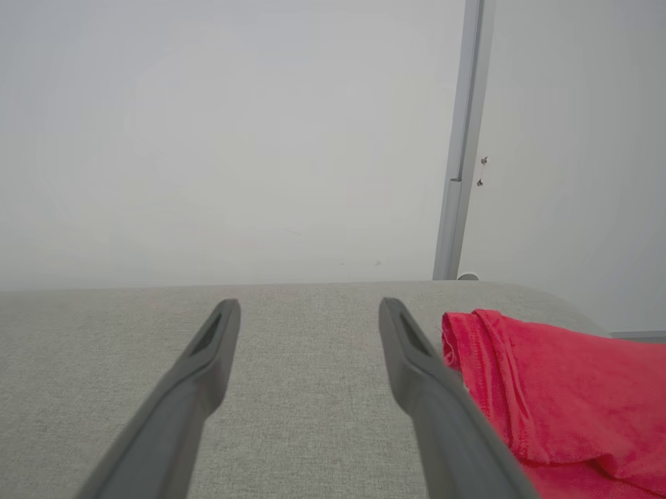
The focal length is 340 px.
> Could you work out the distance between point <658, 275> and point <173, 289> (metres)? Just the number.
0.938
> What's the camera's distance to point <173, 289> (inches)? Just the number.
17.2
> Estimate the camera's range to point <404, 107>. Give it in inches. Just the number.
21.3
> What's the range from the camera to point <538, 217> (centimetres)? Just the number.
67.4
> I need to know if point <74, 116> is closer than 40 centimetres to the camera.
No
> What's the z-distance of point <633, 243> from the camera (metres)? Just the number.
0.713
